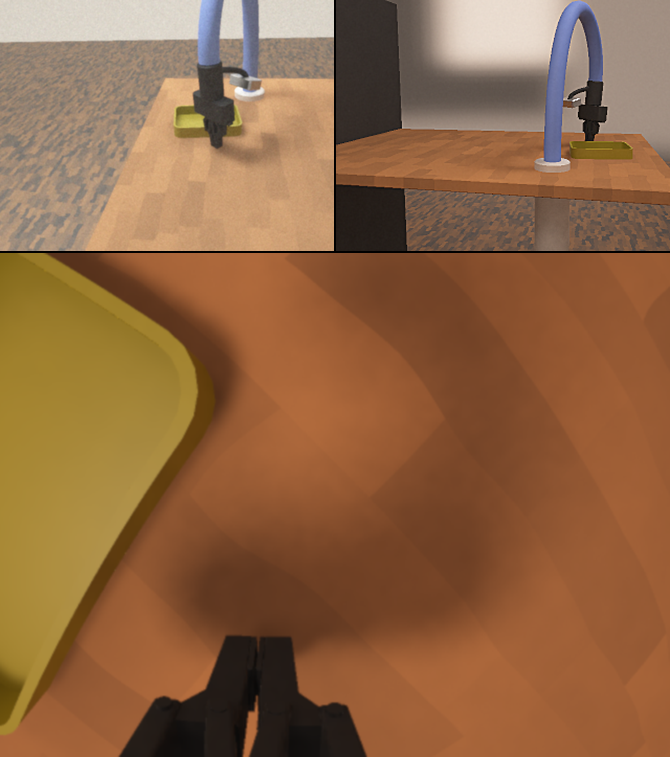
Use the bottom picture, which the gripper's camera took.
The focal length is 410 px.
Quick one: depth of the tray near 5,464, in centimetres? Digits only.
12.0
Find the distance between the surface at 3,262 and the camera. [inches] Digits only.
4.2
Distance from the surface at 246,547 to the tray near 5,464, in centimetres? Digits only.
9.9
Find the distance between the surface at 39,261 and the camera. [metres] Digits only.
0.087
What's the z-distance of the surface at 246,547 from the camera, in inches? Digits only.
5.5
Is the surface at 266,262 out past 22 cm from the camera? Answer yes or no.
No
